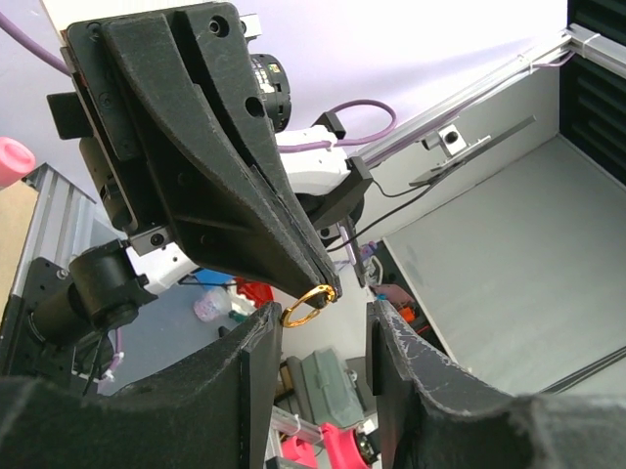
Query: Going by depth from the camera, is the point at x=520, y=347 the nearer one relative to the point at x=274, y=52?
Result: No.
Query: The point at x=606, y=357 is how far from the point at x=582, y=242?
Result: Roughly 2.7 feet.
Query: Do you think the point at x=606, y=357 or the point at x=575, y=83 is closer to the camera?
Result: The point at x=606, y=357.
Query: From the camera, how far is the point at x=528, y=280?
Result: Roughly 9.4 feet.
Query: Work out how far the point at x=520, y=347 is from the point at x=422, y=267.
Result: Roughly 3.1 feet.
